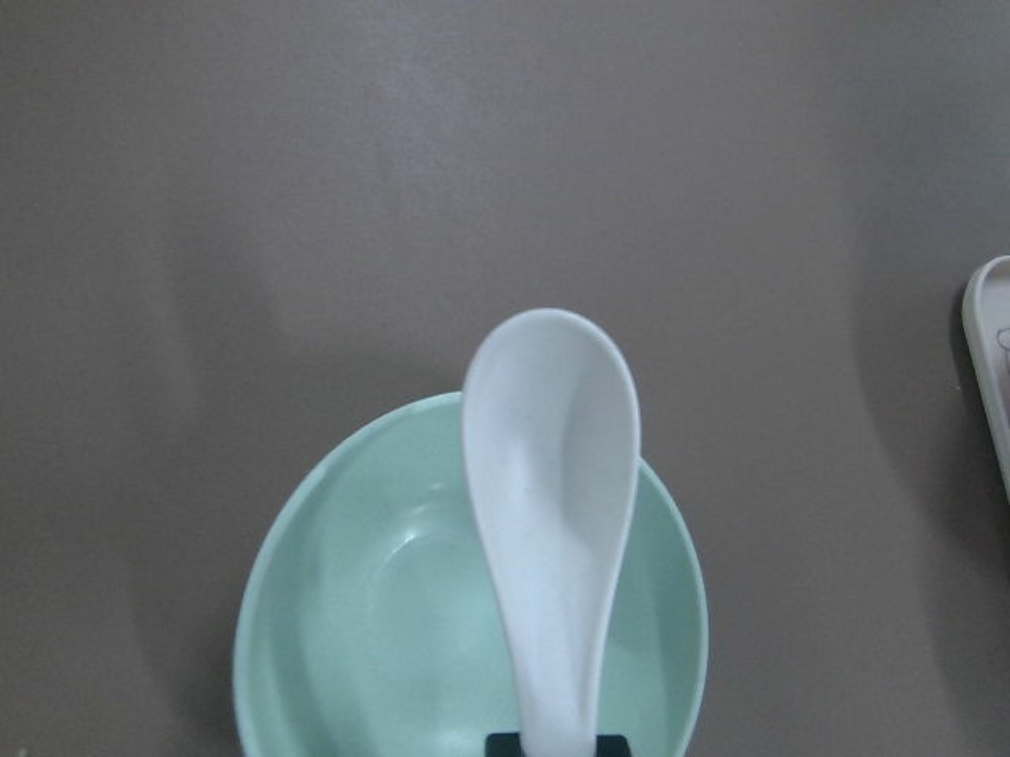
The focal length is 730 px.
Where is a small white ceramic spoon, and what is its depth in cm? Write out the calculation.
Pixel: (553, 442)
Edges: (480, 533), (627, 533)
Size in pixels = 627 − 480 = 147 px
True size ≈ 3.1 cm
Distance from the camera = focal length × true size / size in pixels = 730 × 3.1 / 147 = 15.4 cm
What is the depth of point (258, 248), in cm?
25.1
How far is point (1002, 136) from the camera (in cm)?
42.0
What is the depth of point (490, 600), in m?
0.237
